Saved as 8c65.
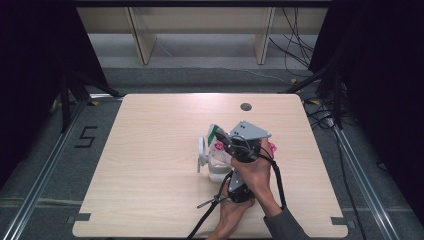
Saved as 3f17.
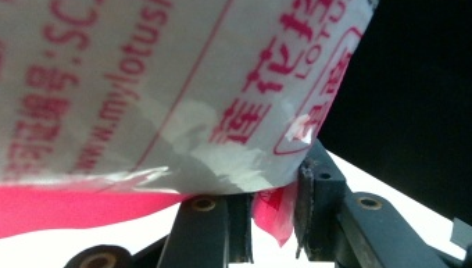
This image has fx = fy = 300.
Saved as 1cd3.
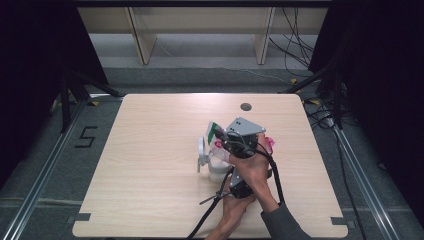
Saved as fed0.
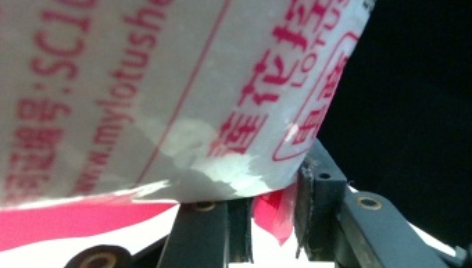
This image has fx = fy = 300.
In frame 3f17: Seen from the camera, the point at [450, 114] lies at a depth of 253 mm.
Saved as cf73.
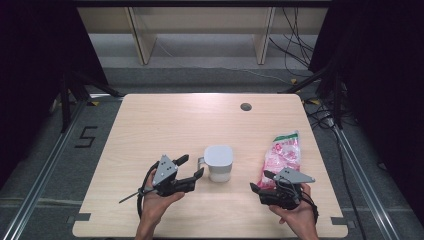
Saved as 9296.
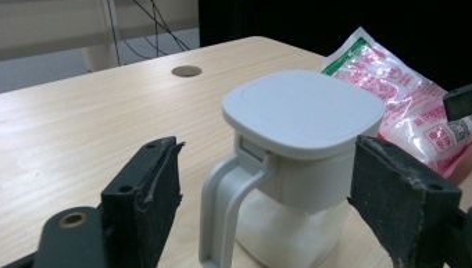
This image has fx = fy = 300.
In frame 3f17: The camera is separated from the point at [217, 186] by 74 mm.
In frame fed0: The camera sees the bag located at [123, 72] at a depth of 47 mm.
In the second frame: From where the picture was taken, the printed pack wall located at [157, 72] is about 49 mm away.
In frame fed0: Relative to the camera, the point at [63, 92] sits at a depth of 44 mm.
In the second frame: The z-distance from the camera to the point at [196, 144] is 63 mm.
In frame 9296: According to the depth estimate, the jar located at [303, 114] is 155 mm from the camera.
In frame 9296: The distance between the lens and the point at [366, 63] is 370 mm.
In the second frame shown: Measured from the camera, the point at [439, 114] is 257 mm away.
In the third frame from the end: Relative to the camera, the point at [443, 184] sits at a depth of 255 mm.
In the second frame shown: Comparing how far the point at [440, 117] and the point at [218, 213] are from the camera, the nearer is the point at [218, 213].
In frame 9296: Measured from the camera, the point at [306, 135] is 139 mm away.
